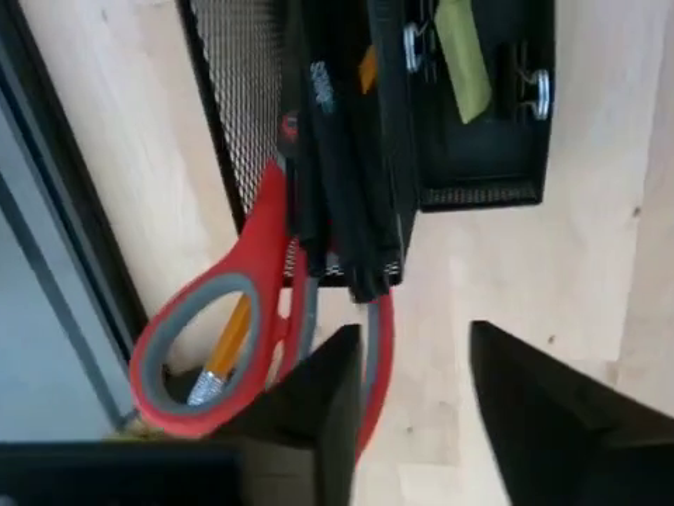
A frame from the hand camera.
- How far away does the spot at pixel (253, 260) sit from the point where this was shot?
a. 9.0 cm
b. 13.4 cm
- b
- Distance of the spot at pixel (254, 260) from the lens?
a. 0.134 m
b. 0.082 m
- a
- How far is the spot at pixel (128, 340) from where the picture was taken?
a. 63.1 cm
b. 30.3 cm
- b
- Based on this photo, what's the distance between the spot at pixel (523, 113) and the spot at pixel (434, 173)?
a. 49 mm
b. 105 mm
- a
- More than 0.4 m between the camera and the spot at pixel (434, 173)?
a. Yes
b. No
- b
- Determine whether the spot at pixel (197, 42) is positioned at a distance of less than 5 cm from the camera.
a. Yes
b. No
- b
